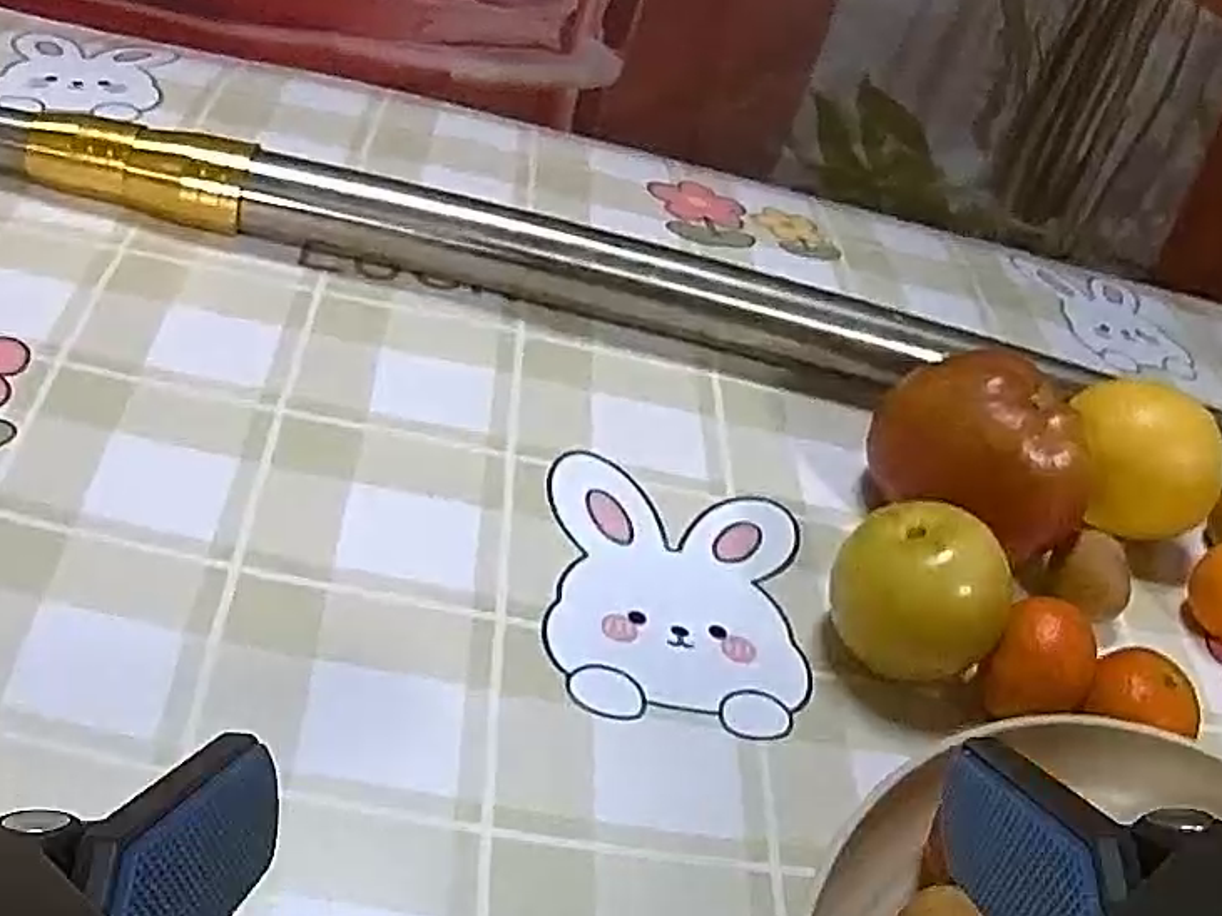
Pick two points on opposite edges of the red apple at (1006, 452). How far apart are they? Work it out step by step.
Real size: about 6.6 cm
Edge pixels: (888, 394), (1089, 493)
Size in the image = sqrt((1089 - 888)^2 + (493 - 394)^2) = 224 px
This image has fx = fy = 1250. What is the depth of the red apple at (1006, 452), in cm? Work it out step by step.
Depth = focal length * real size / size in the image = 1250 * 6.6 / 224 = 36.8 cm
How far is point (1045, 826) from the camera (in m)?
0.109
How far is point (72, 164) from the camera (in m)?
0.376
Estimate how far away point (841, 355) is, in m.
0.411
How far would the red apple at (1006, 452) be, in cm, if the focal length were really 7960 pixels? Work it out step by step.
Depth = focal length * real size / size in the image = 7960 * 6.6 / 224 = 234.5 cm
